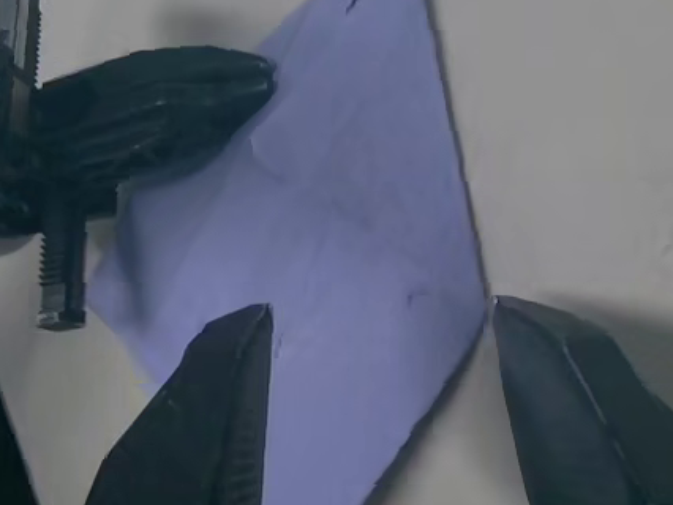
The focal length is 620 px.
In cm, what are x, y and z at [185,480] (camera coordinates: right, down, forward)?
(-1.5, 2.2, 6.0)

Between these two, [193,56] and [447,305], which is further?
[193,56]

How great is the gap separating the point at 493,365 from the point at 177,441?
72 mm

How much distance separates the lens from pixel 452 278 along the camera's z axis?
4.92 inches

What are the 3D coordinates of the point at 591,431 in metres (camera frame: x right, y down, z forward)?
(0.028, 0.020, 0.067)

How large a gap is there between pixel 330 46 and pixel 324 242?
5.5 cm

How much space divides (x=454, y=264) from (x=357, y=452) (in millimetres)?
45

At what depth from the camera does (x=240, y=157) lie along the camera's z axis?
185 mm

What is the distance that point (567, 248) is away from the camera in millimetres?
114

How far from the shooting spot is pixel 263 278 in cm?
17.1

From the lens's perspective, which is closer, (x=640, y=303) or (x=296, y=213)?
(x=640, y=303)

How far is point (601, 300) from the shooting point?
0.11 m

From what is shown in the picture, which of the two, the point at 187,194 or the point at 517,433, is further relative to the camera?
the point at 187,194

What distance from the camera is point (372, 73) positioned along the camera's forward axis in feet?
0.50

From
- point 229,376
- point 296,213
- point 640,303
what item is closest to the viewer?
point 229,376

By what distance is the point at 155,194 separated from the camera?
0.686 feet

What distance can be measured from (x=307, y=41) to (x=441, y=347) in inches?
3.90

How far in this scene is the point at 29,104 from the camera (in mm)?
177

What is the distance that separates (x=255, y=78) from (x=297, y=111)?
0.02 meters

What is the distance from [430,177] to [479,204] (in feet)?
0.04

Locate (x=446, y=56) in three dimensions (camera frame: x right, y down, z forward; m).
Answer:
(0.025, -0.045, 0.140)

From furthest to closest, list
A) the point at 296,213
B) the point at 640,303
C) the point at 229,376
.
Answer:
the point at 296,213 > the point at 640,303 > the point at 229,376

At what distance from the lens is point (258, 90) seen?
0.567ft
